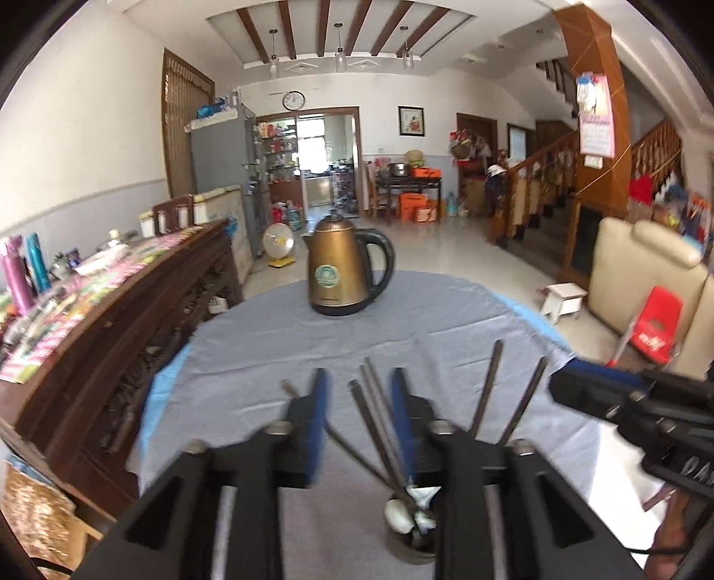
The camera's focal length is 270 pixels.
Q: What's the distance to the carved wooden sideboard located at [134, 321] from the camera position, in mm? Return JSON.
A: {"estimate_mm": 396}
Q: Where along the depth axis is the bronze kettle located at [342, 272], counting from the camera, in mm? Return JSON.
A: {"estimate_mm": 604}
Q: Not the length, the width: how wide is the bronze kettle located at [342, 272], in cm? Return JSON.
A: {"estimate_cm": 20.3}
